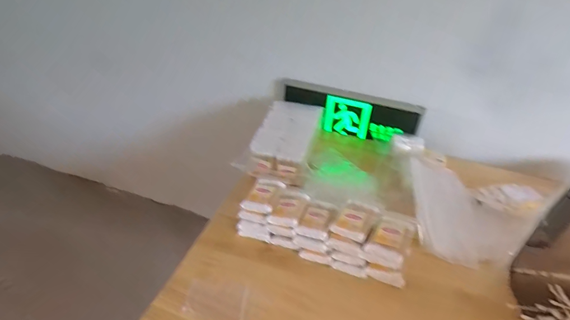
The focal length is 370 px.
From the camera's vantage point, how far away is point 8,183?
688 mm

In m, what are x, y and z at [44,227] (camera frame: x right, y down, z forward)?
(-0.543, 0.154, 0.828)

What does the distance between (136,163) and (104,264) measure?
1.072 feet

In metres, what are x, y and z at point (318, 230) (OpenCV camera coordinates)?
(0.056, 0.115, 0.601)

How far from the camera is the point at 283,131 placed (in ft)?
2.63

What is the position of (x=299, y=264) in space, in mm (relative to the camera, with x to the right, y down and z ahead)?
(24, 178, 622)

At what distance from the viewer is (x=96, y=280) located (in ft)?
3.39

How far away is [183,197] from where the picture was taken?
117.7 centimetres

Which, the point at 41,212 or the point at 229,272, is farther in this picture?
the point at 41,212

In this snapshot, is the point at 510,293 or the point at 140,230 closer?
the point at 510,293

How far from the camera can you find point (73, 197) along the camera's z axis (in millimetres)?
867

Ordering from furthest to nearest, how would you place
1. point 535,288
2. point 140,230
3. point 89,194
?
point 140,230, point 89,194, point 535,288

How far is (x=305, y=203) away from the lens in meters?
0.65

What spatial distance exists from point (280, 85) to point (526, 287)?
0.61m

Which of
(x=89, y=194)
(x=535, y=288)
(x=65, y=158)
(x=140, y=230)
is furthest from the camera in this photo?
(x=140, y=230)

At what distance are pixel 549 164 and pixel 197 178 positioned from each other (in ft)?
3.02

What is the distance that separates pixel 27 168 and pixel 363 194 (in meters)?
0.64

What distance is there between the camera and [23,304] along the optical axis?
922 millimetres

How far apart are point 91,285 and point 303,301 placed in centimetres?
73.3

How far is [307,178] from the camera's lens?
0.76 metres

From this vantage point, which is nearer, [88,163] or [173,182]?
[88,163]

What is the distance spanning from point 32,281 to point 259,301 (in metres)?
0.67

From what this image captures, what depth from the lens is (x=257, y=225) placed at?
0.65 metres
